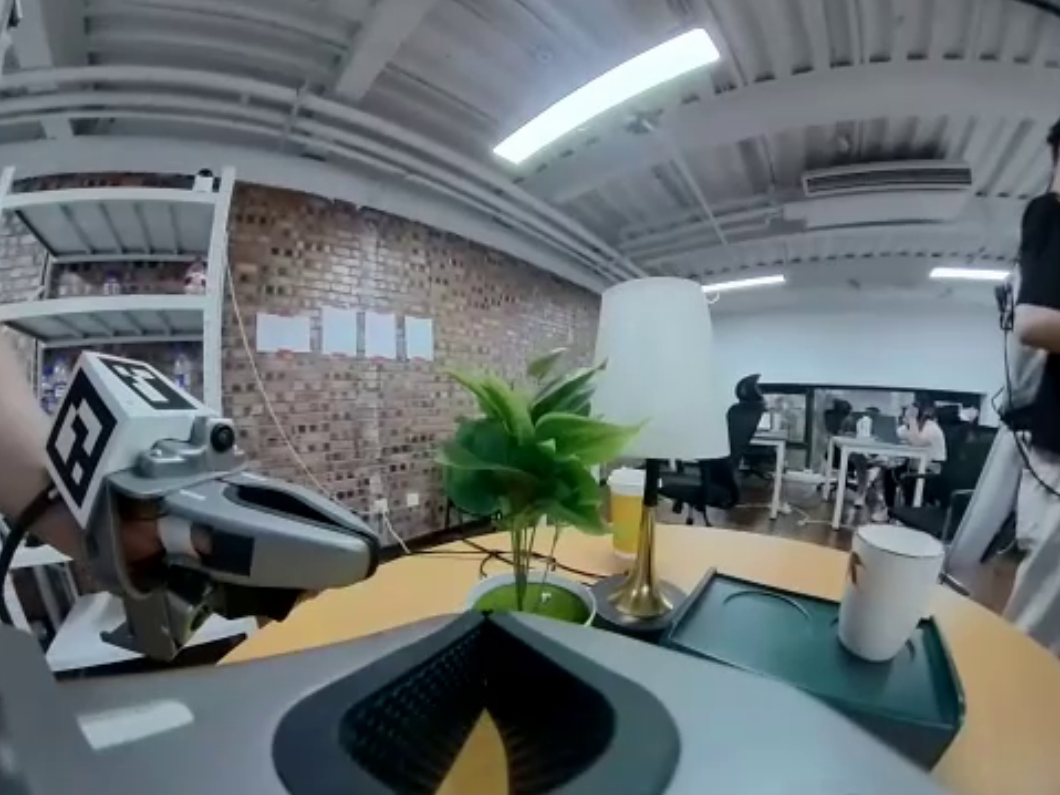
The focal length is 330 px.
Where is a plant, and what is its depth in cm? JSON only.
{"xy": [534, 450], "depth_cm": 18.7}
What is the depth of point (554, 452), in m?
0.180
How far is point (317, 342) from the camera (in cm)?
182.3
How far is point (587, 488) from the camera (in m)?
0.181
